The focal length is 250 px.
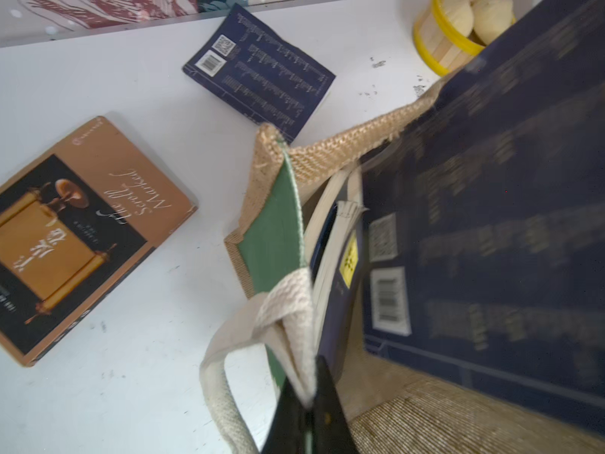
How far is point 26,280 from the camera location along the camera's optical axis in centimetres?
25.9

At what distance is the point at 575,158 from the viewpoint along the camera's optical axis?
0.09 meters

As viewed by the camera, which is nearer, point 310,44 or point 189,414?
point 189,414

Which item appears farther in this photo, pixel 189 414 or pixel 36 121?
pixel 36 121

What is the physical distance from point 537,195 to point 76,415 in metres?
0.39

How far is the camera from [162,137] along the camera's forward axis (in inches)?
13.28

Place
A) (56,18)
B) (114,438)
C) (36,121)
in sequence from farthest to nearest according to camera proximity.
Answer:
1. (56,18)
2. (36,121)
3. (114,438)

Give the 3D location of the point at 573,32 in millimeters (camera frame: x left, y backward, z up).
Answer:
(-104, -95, 70)

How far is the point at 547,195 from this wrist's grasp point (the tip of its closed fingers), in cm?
11.2

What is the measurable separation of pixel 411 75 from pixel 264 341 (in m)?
0.52

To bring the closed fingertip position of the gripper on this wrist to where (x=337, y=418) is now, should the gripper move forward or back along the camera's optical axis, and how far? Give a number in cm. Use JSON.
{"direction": "back", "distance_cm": 3.0}

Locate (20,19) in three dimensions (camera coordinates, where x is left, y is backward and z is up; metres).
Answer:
(0.378, -0.341, 0.261)

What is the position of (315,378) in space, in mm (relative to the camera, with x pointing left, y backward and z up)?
(-4, -72, -40)

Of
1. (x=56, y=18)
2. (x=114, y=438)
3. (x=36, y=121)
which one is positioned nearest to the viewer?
(x=114, y=438)

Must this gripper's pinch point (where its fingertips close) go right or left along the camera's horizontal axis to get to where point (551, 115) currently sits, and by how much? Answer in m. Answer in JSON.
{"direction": "right", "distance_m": 0.097}

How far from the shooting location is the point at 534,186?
0.10 metres

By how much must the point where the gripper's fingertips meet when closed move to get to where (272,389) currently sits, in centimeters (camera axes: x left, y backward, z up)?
(3.5, -19.3, -12.2)

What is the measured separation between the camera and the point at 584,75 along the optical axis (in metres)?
0.09

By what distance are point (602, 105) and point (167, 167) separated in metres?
0.37

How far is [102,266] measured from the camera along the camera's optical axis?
0.908 feet

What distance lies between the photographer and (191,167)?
0.34 m

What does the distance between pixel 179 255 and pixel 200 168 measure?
0.11 m

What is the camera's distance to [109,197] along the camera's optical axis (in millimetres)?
291

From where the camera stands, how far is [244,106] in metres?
0.36

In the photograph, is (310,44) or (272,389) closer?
(272,389)

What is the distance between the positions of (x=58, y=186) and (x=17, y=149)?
0.09 m

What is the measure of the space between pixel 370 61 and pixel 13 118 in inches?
20.09
